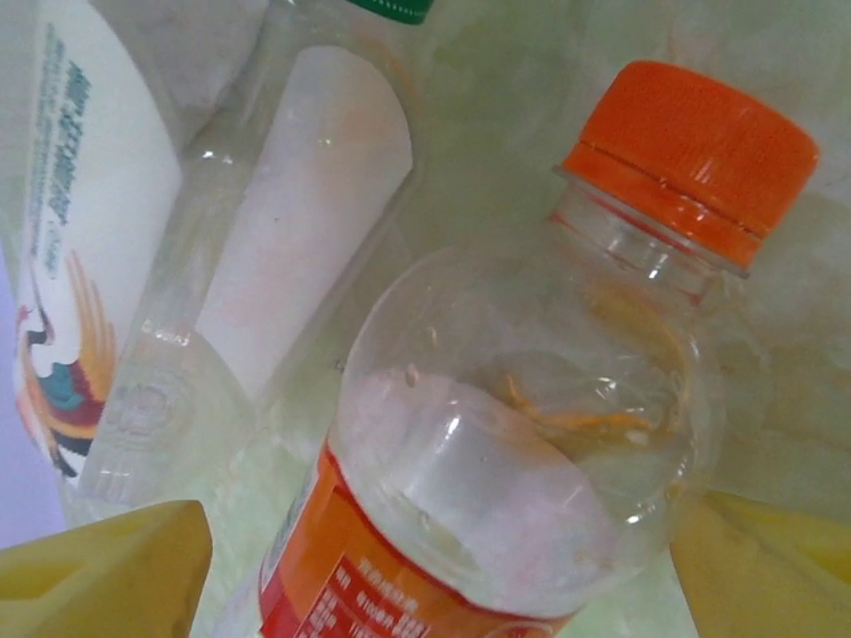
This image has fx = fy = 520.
Passing an item from the spot of the orange cap seen at [674, 142] to the spot of the bottle seen at [519, 477], which image direction does it move: right or left?
Answer:
Left
If I drag the orange cap seen at [674, 142] straight toward the bottle seen at [519, 477], which way does it move in the image, left or right?
Answer:
Left
